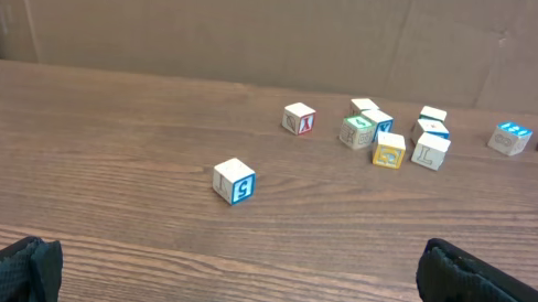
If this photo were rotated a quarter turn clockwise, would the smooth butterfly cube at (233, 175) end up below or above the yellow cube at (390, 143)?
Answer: Above
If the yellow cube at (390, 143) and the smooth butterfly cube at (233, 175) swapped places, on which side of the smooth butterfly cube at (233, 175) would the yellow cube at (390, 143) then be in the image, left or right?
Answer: Left
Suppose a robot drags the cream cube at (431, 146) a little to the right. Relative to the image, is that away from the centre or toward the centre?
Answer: Away from the centre
